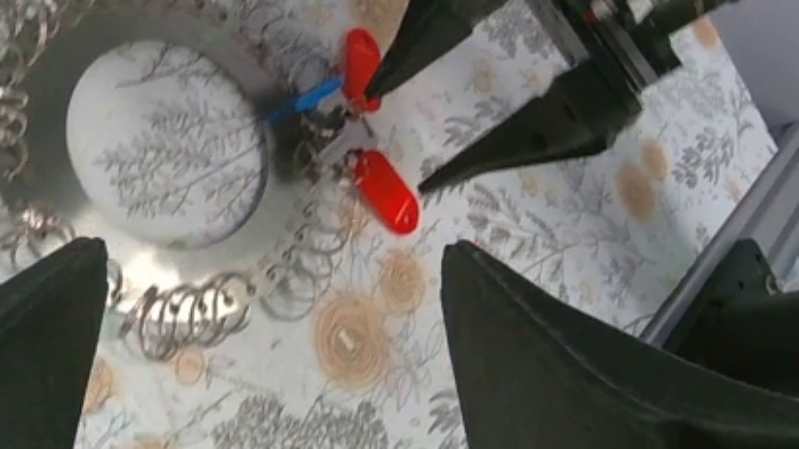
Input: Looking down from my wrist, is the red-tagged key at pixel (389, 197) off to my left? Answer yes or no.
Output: no
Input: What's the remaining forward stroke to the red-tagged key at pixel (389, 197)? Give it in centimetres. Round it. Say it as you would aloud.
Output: thirteen centimetres
